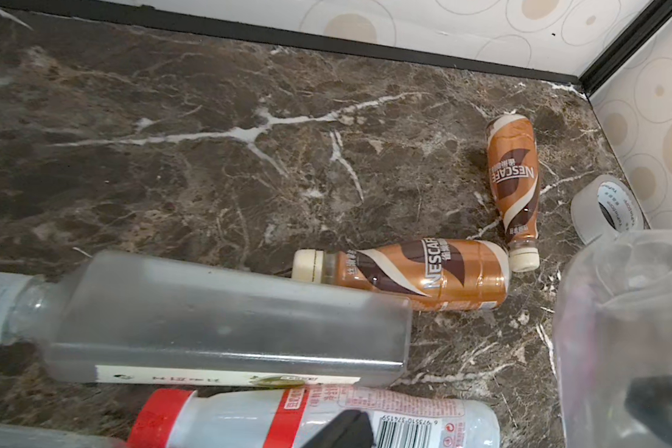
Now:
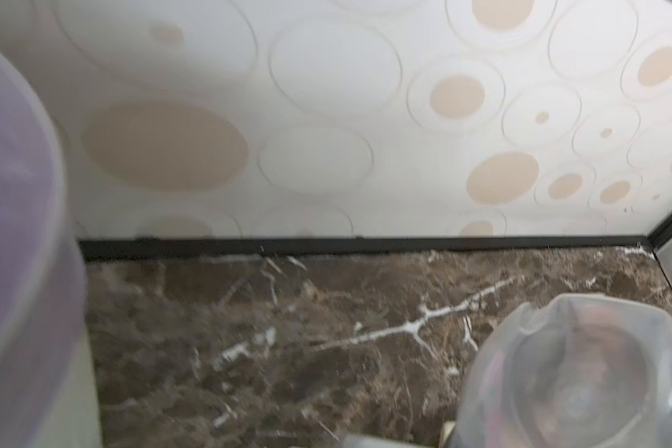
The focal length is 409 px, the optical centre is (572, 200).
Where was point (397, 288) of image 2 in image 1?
[217, 81]
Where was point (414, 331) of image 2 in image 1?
[249, 140]
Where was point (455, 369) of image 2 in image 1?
[317, 192]
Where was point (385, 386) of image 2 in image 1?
[198, 205]
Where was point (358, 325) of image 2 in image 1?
[144, 122]
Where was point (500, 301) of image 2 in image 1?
[386, 118]
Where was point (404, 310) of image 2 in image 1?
[230, 112]
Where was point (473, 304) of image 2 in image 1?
[345, 117]
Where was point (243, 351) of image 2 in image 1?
out of view
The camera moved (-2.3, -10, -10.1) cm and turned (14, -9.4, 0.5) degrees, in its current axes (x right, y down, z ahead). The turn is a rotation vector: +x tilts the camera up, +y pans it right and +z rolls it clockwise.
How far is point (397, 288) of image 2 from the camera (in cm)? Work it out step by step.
Match in image 1: (217, 81)
Lens distortion: small, but non-square pixels can throw off triangulation
Depth ≈ 49.6 cm
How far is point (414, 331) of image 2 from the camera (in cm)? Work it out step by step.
Match in image 1: (249, 140)
Lens distortion: small, but non-square pixels can throw off triangulation
Depth ≈ 47.7 cm
